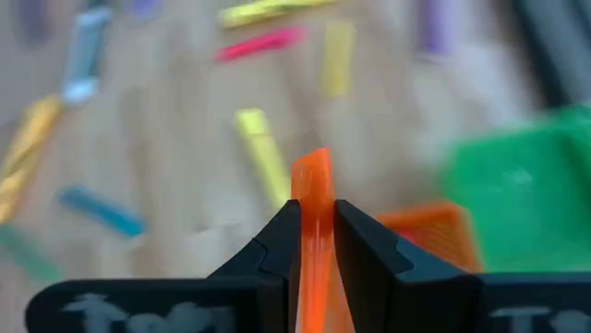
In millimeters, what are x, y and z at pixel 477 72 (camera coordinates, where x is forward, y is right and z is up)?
(301, 186, 92)

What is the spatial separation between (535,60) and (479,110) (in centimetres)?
7.3

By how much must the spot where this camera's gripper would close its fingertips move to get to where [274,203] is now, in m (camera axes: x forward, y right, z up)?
(0.161, -0.028, -0.017)

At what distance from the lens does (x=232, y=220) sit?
272mm

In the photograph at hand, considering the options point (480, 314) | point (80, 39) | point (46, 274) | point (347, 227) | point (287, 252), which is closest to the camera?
point (480, 314)

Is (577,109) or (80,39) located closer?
(577,109)

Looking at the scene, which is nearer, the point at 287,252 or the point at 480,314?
the point at 480,314

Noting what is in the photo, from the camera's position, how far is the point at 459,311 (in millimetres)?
41

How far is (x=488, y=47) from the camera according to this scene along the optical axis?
1.004 feet

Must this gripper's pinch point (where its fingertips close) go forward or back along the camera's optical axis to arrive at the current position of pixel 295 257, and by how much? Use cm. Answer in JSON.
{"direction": "back", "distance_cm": 3.9}

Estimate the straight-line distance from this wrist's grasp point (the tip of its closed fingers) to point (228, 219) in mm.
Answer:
180

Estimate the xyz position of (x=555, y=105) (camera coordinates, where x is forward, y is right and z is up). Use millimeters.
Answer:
(284, 250, 55)

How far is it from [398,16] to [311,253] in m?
0.297

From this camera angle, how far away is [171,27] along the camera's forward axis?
30.8cm

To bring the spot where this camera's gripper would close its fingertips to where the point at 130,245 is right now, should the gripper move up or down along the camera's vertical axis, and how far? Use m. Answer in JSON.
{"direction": "down", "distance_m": 0.054}

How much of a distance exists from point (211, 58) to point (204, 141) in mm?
86

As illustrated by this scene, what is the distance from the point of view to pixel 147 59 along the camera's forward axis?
301 millimetres

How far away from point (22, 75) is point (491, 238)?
18.72 inches

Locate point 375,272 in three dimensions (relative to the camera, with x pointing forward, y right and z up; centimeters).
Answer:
(6.9, 1.9, -2.5)

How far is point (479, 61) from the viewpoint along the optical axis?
0.303 m

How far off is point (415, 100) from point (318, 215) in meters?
0.235

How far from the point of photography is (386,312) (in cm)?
6.4

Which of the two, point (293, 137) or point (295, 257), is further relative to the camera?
point (293, 137)

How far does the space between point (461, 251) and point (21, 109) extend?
16.17 inches

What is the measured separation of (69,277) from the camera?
0.262m

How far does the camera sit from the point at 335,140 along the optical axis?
287 mm

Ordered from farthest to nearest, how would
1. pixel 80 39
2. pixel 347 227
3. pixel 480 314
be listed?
pixel 80 39 → pixel 347 227 → pixel 480 314
